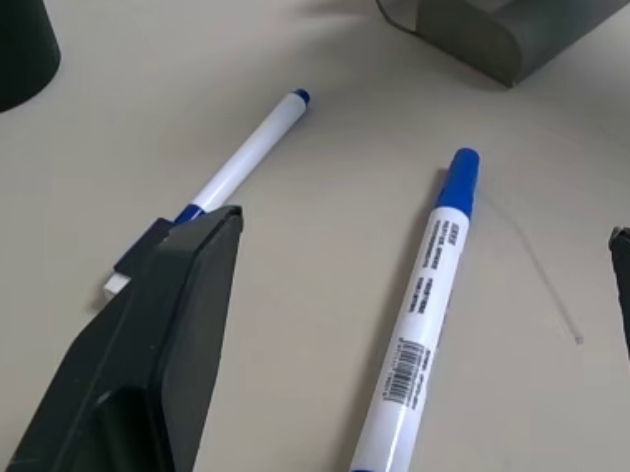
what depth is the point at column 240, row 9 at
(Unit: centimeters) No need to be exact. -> 33 cm
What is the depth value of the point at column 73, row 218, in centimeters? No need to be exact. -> 25 cm
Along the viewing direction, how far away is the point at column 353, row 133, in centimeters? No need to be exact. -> 27 cm
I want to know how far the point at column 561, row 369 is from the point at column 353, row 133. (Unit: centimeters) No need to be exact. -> 13 cm
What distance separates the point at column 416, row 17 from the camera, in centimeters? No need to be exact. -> 30 cm
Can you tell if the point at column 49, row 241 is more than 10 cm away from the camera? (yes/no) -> Yes
